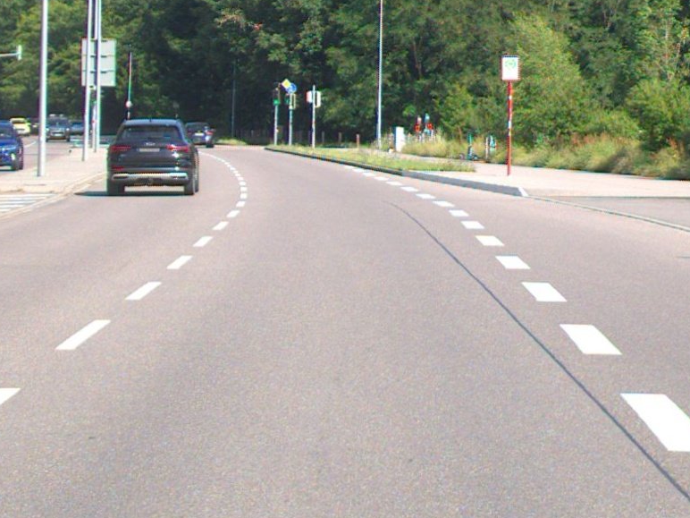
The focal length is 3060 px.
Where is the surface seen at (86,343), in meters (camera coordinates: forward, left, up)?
(20.26, 1.70, -0.56)

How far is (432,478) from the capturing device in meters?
13.1

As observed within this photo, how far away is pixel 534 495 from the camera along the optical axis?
12.4 metres

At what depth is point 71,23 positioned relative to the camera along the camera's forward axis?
258 feet

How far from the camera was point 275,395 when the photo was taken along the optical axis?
16929 mm

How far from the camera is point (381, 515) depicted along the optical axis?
11.8 m

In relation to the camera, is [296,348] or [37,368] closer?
[37,368]

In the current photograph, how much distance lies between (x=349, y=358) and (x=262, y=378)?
5.25ft

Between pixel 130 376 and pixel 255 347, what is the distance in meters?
2.40

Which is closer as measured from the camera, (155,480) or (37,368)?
(155,480)

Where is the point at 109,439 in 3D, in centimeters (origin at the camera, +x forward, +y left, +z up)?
(1474, 112, -86)

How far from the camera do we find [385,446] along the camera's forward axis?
565 inches

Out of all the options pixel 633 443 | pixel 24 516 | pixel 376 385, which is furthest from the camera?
pixel 376 385

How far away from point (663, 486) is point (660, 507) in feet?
2.15

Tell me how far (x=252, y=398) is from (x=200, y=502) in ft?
14.9

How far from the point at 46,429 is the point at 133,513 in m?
3.13

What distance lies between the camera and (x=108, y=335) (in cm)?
2119

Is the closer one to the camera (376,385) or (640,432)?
(640,432)

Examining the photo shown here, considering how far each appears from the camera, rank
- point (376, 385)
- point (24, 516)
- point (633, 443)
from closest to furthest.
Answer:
1. point (24, 516)
2. point (633, 443)
3. point (376, 385)

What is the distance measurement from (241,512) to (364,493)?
754 millimetres

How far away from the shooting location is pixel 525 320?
23368 millimetres

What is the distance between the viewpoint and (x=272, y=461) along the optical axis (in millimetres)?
13759

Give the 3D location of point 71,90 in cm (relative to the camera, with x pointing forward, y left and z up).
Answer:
(7856, 701, 426)
